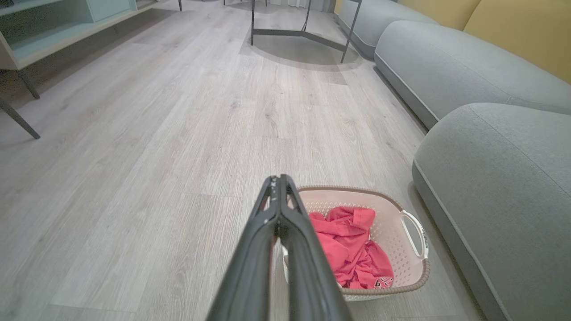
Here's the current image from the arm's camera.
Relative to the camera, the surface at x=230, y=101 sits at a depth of 106.4 centimeters.
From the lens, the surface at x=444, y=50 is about 99.8 centimeters away.
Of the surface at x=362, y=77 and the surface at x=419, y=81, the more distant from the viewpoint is the surface at x=362, y=77.
